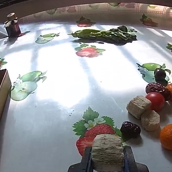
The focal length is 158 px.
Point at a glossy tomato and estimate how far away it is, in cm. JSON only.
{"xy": [155, 101], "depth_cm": 23.1}
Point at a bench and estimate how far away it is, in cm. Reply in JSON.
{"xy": [47, 122], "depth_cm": 22.3}
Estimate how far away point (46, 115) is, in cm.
23.2
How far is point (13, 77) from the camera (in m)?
0.30
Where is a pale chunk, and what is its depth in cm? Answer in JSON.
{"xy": [108, 152], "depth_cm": 10.2}
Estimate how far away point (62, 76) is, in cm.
30.1
